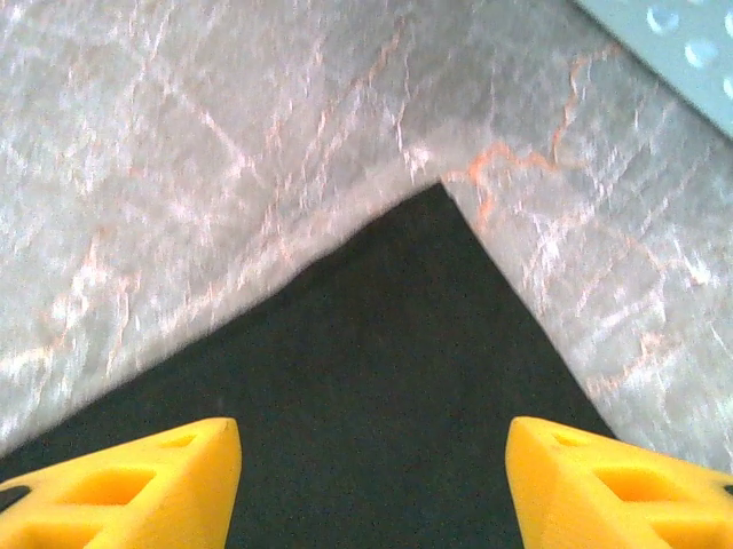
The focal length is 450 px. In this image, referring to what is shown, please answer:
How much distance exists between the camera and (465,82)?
0.15 metres

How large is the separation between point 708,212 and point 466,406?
105 mm

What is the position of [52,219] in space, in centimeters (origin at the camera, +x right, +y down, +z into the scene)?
(-11.2, -1.8, 15.6)

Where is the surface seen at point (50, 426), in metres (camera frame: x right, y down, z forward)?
(-0.112, 0.055, 0.155)

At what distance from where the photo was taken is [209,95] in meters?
0.15

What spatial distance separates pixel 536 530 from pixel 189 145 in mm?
150

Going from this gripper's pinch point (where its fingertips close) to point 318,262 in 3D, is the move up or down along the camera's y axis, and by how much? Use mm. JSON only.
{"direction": "up", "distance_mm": 38}

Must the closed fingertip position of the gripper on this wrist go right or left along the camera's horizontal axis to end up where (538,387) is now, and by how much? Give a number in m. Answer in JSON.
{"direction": "right", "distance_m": 0.056}

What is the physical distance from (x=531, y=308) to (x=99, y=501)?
12.9 cm

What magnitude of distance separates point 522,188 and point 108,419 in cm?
16.4

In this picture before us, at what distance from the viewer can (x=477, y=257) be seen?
0.15 meters

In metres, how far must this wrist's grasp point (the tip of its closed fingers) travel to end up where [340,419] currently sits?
0.06

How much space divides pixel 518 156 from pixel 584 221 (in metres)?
0.03

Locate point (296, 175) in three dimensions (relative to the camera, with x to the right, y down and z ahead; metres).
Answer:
(-0.026, -0.033, 0.154)

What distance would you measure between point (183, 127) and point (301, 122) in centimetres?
4.1

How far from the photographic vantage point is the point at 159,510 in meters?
0.06

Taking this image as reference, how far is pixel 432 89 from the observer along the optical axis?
0.501 feet

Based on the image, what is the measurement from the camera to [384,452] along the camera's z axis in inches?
5.99

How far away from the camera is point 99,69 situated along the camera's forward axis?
0.16 metres

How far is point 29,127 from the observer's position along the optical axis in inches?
6.16

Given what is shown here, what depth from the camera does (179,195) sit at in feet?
0.51

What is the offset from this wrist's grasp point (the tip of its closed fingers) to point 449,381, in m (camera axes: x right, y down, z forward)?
(0.026, 0.002, 0.058)
